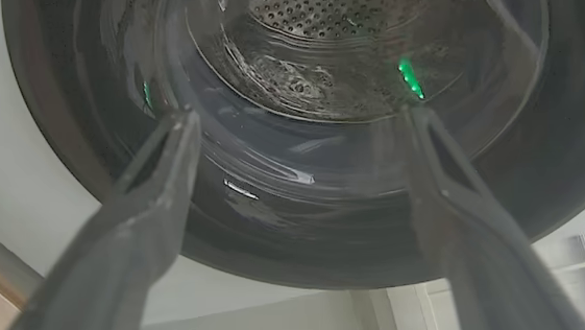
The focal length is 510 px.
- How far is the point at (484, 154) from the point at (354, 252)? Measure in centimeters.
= 16.2
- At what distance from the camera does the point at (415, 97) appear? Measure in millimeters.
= 473
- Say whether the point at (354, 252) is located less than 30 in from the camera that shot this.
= yes
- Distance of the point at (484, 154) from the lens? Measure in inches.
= 17.7
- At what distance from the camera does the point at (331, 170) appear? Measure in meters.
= 0.513
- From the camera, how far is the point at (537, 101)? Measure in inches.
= 16.1
